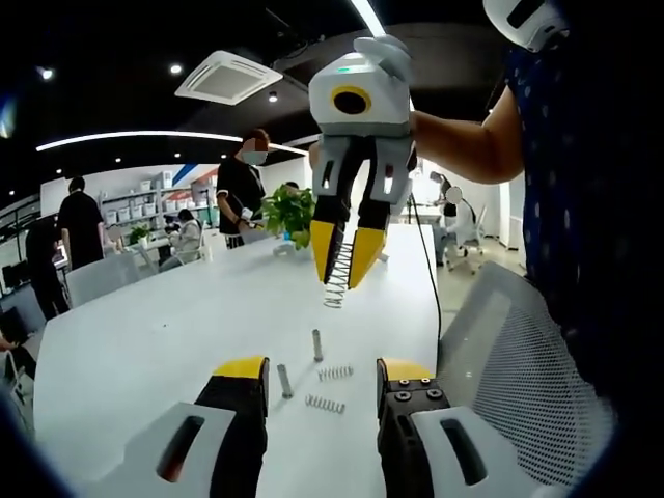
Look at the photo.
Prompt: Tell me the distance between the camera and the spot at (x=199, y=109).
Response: Around 2.7 m.

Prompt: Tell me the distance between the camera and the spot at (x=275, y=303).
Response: Around 0.6 m.

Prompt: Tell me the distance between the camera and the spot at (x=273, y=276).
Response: Around 0.8 m.

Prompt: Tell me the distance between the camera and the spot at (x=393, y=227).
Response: Around 1.8 m.

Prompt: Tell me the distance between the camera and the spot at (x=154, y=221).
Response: Around 4.0 m.

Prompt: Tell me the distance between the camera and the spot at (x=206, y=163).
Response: Around 4.6 m.

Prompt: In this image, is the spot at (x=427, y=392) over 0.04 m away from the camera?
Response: Yes.

